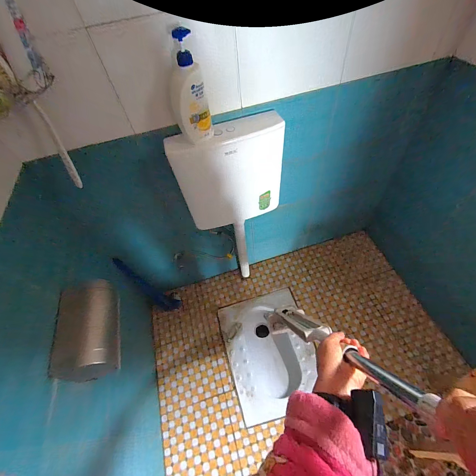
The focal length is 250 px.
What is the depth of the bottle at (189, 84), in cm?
63.1
